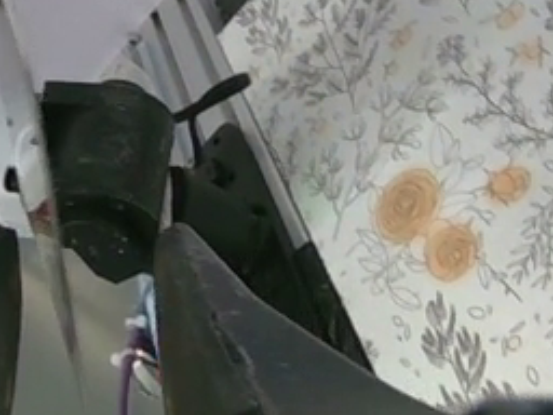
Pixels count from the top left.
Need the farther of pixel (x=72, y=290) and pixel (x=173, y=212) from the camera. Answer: Pixel (x=72, y=290) is farther.
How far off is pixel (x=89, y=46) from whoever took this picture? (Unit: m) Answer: Approximately 0.791 metres.
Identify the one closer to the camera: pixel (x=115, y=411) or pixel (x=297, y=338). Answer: Should be pixel (x=297, y=338).
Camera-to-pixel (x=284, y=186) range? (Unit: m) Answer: I'd estimate 0.560 metres.
